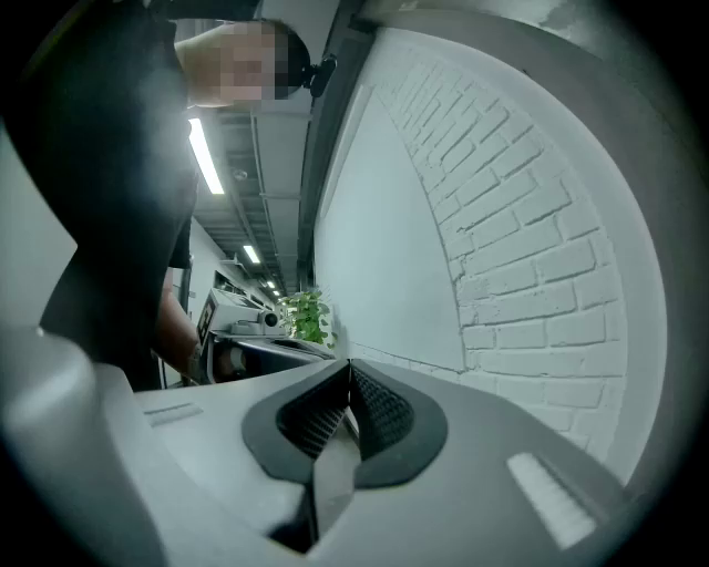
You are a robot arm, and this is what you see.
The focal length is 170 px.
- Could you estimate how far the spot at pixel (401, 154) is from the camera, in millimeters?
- Estimated at 643 mm.
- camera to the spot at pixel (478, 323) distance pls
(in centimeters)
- 38.4 cm or so.
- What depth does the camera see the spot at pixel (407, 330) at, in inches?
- The spot at pixel (407, 330) sits about 26.4 in away.
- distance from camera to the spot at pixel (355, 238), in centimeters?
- About 121.1 cm from the camera.
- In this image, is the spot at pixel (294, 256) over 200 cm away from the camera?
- Yes
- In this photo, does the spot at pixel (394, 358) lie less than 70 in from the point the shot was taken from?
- Yes
